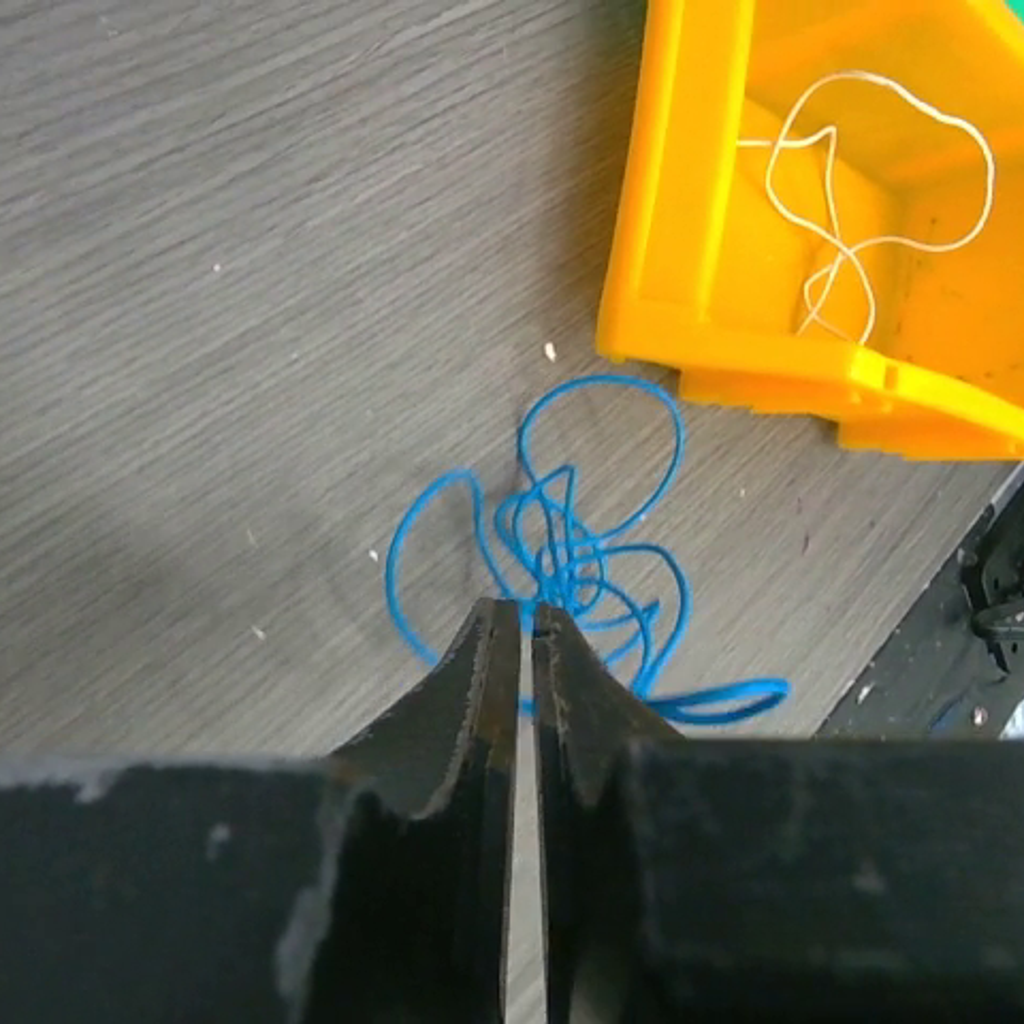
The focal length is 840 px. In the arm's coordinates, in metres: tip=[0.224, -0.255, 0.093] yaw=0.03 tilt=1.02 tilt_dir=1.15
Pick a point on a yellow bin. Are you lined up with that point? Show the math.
Yellow bin: at (694, 229)
Where the gripper would land if lowered vertically: (346, 586)
Gap right in the picture ≈ 0.079 m
Gap up in the picture ≈ 0.094 m
Picture right, in the arm's axes = (cos(yaw), sin(yaw)) = (cos(0.03), sin(0.03)) = (1.000, 0.030)
Picture up, in the arm's axes = (-sin(yaw), cos(yaw)) = (-0.030, 1.000)
Move = gap right × picture right + gap up × picture up = 0.079 × (1.000, 0.030) + 0.094 × (-0.030, 1.000) = (0.076, 0.096) m
Goal = tip + move = (0.224, -0.255) + (0.076, 0.096) = (0.300, -0.159) m
Distance to move = √(0.076² + 0.096²) = 0.122 m
Lined up (within 0.02 m)? 0.122 ≥ 0.02, so no
